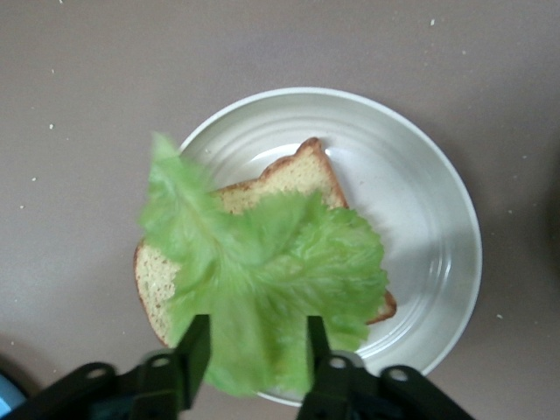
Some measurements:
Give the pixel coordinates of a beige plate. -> [438, 201]
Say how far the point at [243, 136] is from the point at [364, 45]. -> Somewhere around 0.089 meters.
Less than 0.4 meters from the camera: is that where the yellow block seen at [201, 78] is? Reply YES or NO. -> I don't see the yellow block anywhere in the frame.
